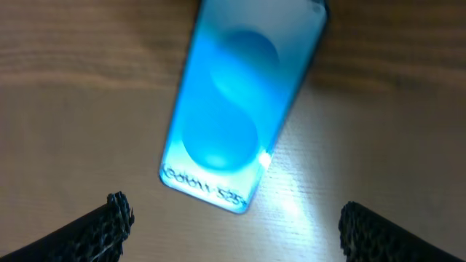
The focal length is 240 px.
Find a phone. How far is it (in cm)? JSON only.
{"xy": [256, 36], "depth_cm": 14.7}
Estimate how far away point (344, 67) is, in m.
0.15
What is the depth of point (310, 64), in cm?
15.4
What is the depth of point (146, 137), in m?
0.19
